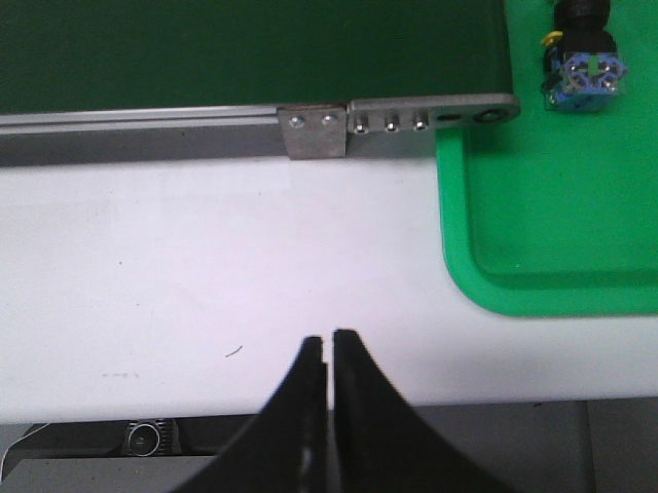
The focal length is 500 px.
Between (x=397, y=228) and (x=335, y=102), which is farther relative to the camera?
(x=397, y=228)

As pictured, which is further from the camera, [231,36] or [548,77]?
[548,77]

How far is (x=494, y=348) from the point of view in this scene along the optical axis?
11.07 inches

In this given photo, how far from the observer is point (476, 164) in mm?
299

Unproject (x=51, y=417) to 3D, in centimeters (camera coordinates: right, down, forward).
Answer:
(-14.8, 9.9, 27.6)

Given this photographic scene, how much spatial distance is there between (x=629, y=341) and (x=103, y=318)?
0.29 meters

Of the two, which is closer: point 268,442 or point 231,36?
point 268,442

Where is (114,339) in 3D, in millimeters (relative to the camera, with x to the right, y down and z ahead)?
(-117, 58, 283)

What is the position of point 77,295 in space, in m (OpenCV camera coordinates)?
(-0.140, 0.034, 0.289)

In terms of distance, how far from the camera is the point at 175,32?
24.1cm

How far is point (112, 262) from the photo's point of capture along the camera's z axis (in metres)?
0.29

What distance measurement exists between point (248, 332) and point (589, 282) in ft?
0.61

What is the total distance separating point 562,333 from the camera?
28.1 centimetres

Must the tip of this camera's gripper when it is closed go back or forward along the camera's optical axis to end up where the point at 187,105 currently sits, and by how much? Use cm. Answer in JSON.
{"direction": "forward", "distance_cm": 12.0}

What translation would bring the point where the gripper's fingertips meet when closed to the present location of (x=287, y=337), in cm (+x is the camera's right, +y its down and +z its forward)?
(-2.5, 2.6, 16.7)

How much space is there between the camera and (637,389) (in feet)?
0.90

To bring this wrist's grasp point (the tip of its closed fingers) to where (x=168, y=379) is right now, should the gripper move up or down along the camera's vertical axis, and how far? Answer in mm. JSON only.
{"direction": "down", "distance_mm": 48}

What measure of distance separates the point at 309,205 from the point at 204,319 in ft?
0.29

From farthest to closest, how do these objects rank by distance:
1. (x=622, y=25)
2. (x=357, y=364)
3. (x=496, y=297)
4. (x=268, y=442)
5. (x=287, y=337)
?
(x=622, y=25), (x=287, y=337), (x=496, y=297), (x=357, y=364), (x=268, y=442)

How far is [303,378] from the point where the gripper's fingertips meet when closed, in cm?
2.7

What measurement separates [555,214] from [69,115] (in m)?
0.26

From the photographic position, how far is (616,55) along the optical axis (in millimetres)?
279

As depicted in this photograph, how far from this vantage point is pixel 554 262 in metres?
0.29

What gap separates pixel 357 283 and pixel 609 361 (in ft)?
0.47

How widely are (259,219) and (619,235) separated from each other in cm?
20.6

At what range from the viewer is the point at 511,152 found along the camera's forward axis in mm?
300

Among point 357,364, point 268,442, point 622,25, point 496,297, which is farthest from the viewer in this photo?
point 622,25
